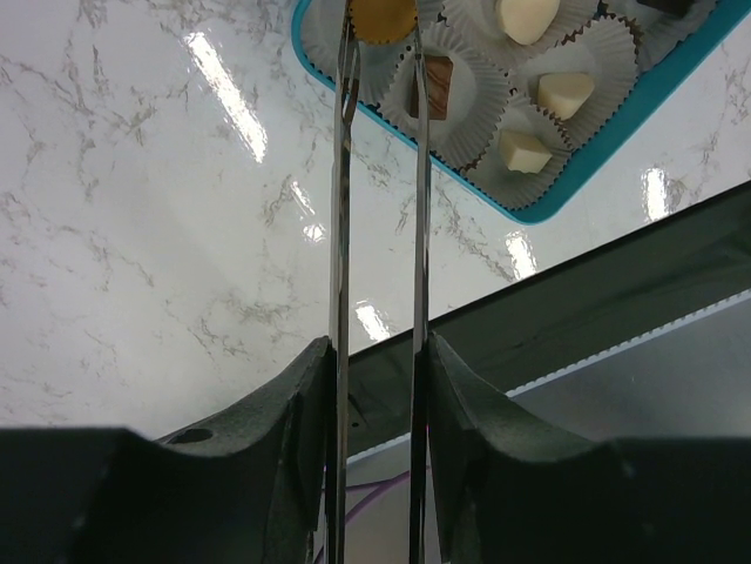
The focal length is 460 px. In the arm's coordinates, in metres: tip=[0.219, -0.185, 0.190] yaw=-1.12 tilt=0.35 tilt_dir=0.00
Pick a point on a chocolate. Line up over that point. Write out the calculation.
Chocolate: at (439, 67)
Going straight down, the gripper lands at: (336, 164)
Error right in the picture ~ 0.061 m
Error up in the picture ~ 0.059 m
Picture right, in the arm's axes = (cos(yaw), sin(yaw)) = (cos(-1.12), sin(-1.12)) = (0.436, -0.900)
Picture up, in the arm's axes = (-sin(yaw), cos(yaw)) = (0.900, 0.436)
Move = error right * picture right + error up * picture up = 0.061 * (0.436, -0.900) + 0.059 * (0.900, 0.436) = (0.080, -0.029) m
New position = tip + move = (0.219, -0.185) + (0.080, -0.029) = (0.299, -0.214) m
Distance to move = sqrt(0.080**2 + (-0.029)**2) = 0.085 m
Lined up to begin with (within 0.02 m)? 0.085 >= 0.02, so no
